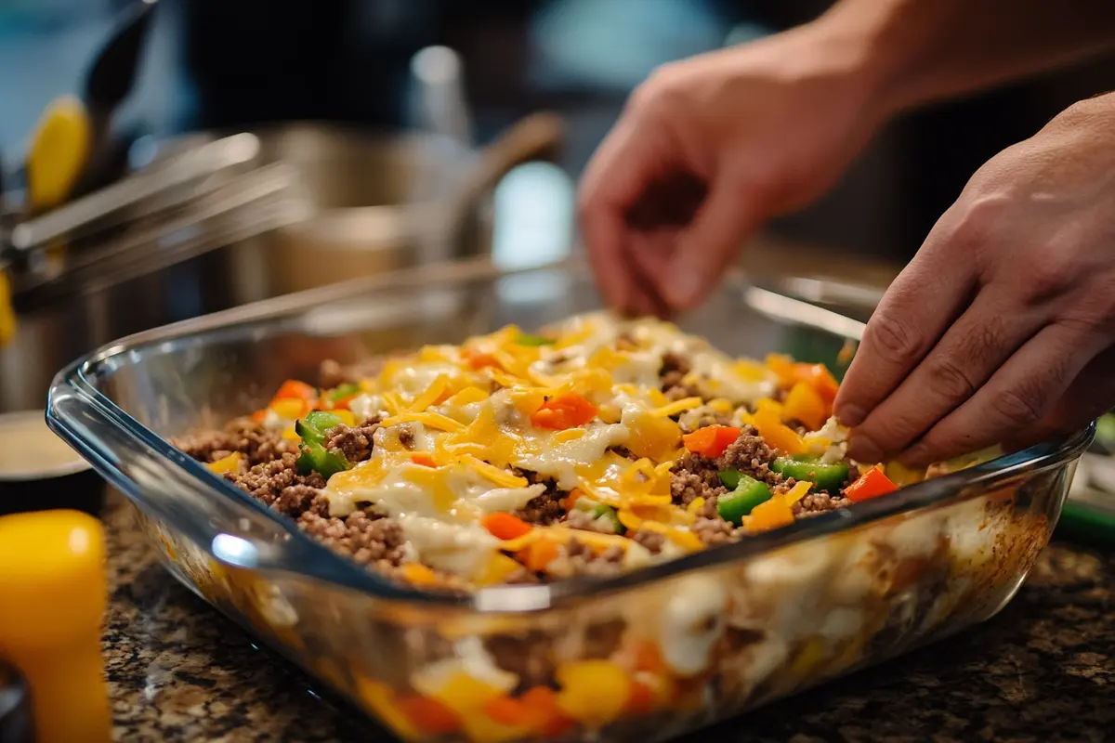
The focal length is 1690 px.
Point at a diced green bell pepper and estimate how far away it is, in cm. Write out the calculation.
Pixel: (812, 471)
Edge pixels: (773, 462), (846, 479)
Span in pixels = √((846 - 773)² + (479 - 462)²) = 75 px
Actual span ≈ 2.6 cm
Depth = focal length · actual span / span in pixels = 1690 · 2.6 / 75 = 58.6 cm
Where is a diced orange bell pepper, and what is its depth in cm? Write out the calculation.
Pixel: (564, 412)
Edge pixels: (531, 418), (596, 407)
Span in pixels = √((596 - 531)² + (418 - 407)²) = 66 px
Actual span ≈ 2.3 cm
Depth = focal length · actual span / span in pixels = 1690 · 2.3 / 66 = 58.9 cm
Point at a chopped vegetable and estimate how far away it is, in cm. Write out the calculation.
Pixel: (592, 691)
Edge pixels: (557, 682), (626, 697)
Span in pixels = √((626 - 557)² + (697 - 682)²) = 71 px
Actual span ≈ 2.0 cm
Depth = focal length · actual span / span in pixels = 1690 · 2.0 / 71 = 47.6 cm
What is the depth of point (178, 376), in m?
0.670
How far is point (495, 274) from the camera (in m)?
0.794
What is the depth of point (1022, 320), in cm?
53.3
